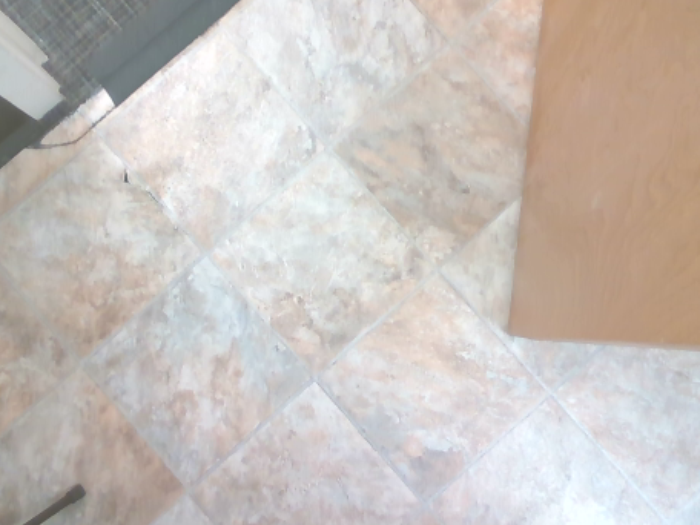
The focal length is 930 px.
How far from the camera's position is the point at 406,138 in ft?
3.77

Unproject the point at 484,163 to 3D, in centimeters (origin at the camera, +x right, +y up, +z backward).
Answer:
(16.5, 12.2, -114.7)

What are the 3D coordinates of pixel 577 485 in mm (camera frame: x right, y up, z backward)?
(265, -260, -1113)

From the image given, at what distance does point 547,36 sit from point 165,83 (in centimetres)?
46.7

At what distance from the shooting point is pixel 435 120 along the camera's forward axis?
3.779 ft

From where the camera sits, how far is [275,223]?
1.14 metres

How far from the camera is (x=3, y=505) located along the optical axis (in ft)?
3.63

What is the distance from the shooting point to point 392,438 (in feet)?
3.66

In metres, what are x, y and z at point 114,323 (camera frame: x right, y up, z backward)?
(-0.285, -0.073, -1.121)

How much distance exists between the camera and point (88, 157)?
1.14m

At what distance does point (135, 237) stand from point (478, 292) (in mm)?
421

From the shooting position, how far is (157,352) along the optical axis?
1.12 metres

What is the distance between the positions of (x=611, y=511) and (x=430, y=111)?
520mm

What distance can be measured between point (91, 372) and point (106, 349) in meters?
0.03

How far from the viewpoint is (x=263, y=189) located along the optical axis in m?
1.14

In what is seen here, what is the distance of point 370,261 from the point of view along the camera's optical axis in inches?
44.56

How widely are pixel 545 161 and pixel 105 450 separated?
61.2cm

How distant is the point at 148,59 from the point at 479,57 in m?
0.42
